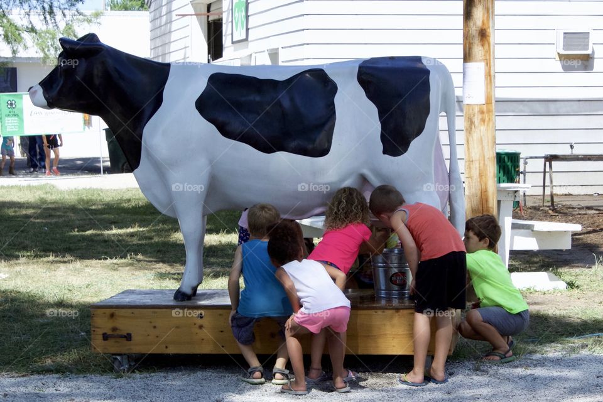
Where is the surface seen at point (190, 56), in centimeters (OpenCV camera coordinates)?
(-245, -317, 1742)

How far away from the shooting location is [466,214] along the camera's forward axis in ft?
21.7

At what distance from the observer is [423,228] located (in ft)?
14.7

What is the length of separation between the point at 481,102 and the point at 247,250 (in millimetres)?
2649

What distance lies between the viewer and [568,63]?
12938 millimetres

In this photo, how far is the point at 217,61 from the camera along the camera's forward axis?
15.5m

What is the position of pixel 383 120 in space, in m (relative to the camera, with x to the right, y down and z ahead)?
(0.48, -0.48, 4.69)

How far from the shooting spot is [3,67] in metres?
16.6

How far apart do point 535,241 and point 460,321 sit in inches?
100

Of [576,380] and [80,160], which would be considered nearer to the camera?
[576,380]

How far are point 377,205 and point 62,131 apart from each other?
50.0 ft

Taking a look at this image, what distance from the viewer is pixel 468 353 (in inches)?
200

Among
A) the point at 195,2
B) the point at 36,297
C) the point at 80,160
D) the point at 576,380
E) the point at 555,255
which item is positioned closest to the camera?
the point at 576,380

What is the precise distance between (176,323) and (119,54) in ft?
5.46

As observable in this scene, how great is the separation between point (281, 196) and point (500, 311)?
5.00 feet

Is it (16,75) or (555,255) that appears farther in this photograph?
(16,75)

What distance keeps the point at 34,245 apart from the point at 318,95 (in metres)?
6.11

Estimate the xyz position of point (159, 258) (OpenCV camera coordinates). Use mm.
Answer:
(-1584, 643, 8859)

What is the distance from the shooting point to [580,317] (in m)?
6.03

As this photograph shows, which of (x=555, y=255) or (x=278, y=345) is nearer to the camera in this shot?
(x=278, y=345)

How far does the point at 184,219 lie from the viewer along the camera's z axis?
479cm

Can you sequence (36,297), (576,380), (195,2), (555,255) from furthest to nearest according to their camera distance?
(195,2) → (555,255) → (36,297) → (576,380)

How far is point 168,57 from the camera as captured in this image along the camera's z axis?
1902 centimetres
